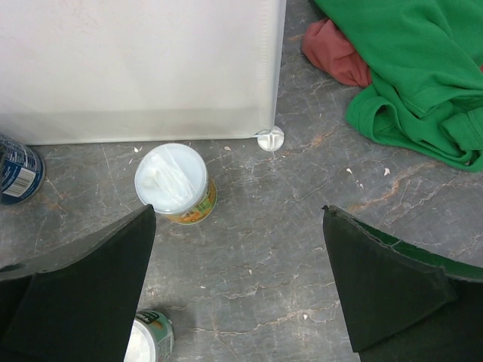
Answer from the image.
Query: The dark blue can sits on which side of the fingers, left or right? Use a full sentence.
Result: Aligning the TCP with the dark blue can requires a shift to the left.
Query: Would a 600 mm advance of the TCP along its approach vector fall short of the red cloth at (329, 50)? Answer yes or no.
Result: no
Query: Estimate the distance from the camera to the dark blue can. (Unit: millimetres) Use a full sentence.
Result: In this image, the depth of the dark blue can is roughly 368 mm.
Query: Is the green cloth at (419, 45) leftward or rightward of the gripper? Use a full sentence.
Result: The green cloth at (419, 45) is positioned to the gripper's right.
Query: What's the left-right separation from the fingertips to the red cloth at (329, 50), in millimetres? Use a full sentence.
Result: I need to move sideways to line up with the red cloth at (329, 50), and the move is 118 mm to the right.
